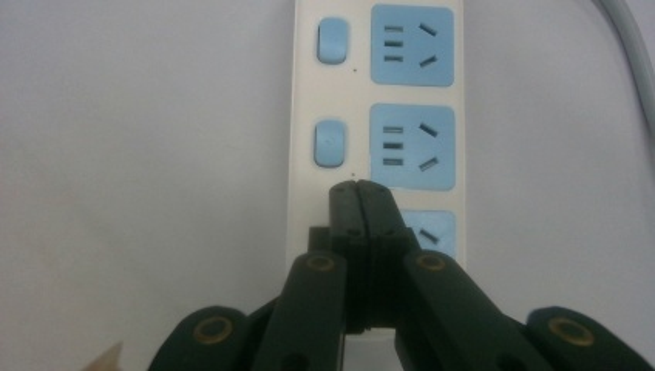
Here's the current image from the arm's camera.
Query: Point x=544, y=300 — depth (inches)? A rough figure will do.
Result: 6 in
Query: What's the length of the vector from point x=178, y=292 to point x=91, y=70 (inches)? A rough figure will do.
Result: 5 in
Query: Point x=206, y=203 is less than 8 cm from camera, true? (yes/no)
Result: no
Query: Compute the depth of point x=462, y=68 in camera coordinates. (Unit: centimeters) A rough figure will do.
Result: 14 cm
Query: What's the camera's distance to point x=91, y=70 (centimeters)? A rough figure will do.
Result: 16 cm
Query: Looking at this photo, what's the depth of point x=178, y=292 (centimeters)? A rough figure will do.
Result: 15 cm
